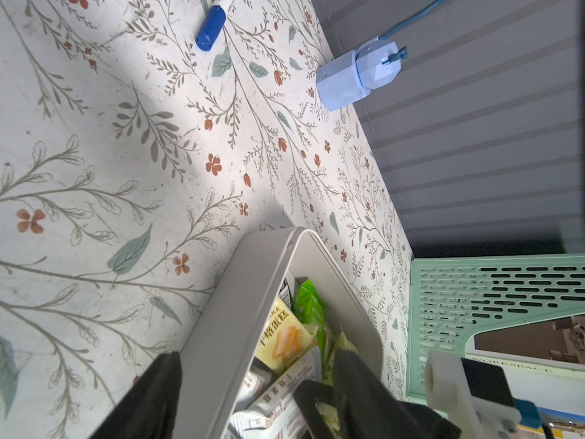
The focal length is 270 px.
Question: Left or right: where is the green packet at 309,307 relative to the jaws?
Answer: Right

Question: Is the gripper going to be short of the pale yellow packet at 284,341 even after moving 5 cm in the direction it points? (yes/no)
Answer: Yes

Question: How far is the pale yellow packet at 284,341 displaced sideways from the gripper fingers?
Answer: Right by 2.5 cm

Question: What is the lateral distance, with direction, from the gripper tips to the storage box at 217,355?
Answer: Left by 2.1 cm

Question: How far is it from the fingertips to the white packet at 271,422?
Answer: About 12.7 cm

Question: Tell me the distance from the camera to the storage box at 217,355.
Answer: About 16.4 cm

Question: how far forward must the claw go to be level with the green packet at 309,307
Answer: About 13.0 cm

